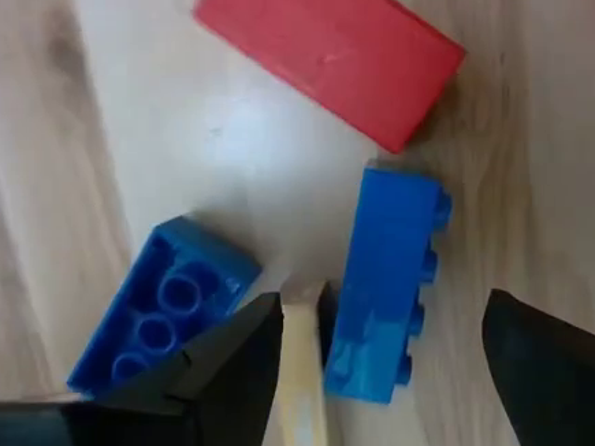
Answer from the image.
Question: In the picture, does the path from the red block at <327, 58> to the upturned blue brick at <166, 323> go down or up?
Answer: down

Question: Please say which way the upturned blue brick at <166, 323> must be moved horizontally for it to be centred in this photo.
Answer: right

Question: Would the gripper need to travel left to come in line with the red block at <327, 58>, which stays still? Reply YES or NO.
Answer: YES

